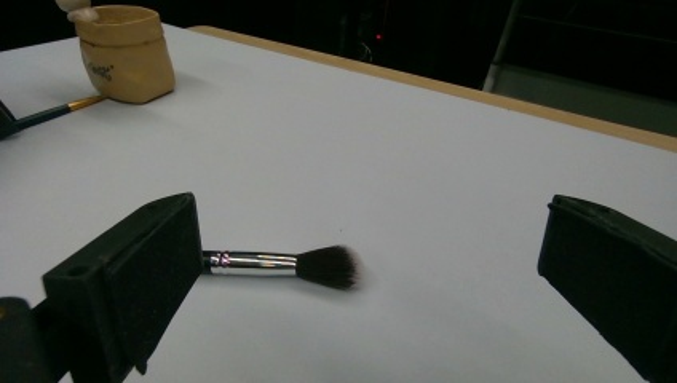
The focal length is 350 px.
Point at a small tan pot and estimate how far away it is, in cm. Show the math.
Pixel: (123, 43)
Endpoints: (85, 63), (164, 43)
Size in pixels = √((164 - 85)² + (63 - 43)²) = 81 px
Actual size ≈ 7.6 cm
Depth = focal length × actual size / size in pixels = 350 × 7.6 / 81 = 32.8 cm
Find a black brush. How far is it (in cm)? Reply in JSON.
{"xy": [324, 267], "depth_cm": 17.6}
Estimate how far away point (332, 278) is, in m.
0.18
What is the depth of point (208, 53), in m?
0.48
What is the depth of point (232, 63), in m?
0.46
